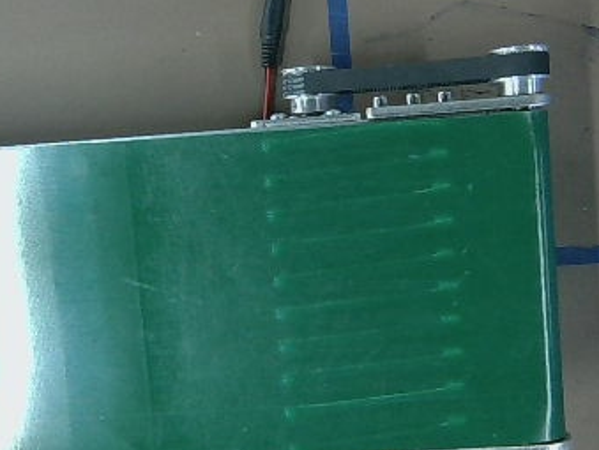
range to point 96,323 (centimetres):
37.7
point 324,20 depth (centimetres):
42.0
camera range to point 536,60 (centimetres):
35.1
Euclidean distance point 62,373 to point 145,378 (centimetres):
3.8
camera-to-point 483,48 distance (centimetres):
41.5
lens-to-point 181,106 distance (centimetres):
43.0
